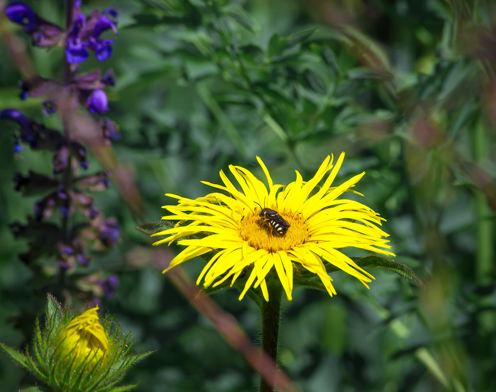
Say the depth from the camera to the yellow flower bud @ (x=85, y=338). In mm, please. The depth is 224 mm.
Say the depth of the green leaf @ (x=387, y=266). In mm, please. The depth is 207 mm.
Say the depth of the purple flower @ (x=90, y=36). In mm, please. The depth is 279 mm.
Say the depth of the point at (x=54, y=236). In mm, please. The depth is 296 mm.
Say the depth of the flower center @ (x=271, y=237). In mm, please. The depth is 223 mm.
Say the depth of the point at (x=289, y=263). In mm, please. The depth is 212 mm.
